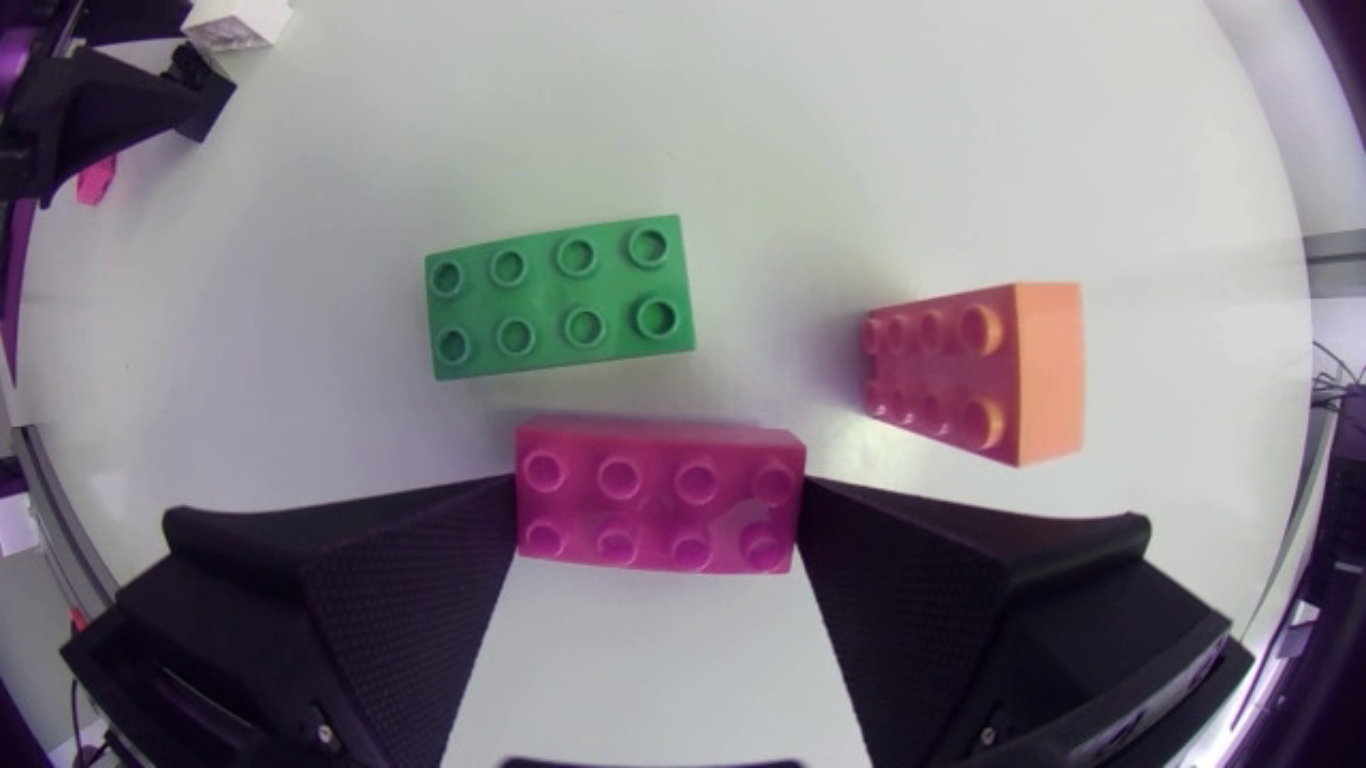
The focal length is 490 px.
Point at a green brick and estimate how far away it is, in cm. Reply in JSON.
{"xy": [560, 293], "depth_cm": 10.7}
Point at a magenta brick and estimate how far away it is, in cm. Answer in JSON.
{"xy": [656, 496], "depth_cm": 10.3}
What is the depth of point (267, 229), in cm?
12.6
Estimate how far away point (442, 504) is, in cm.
7.5
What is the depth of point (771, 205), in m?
0.126
